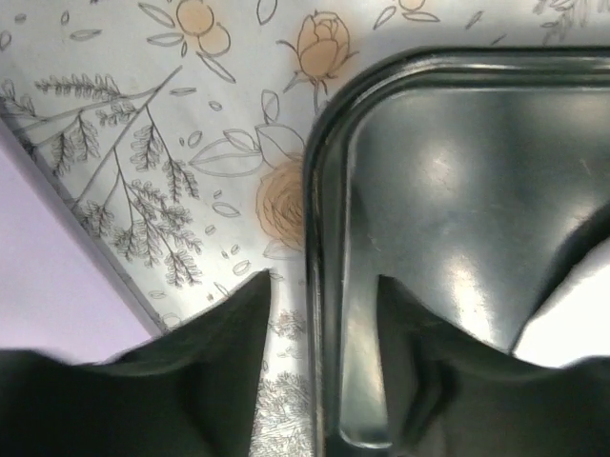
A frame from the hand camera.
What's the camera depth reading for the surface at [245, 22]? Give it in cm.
12.3cm
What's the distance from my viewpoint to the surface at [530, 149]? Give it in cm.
14.1cm
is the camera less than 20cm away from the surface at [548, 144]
yes
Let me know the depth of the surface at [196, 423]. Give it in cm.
6.2cm
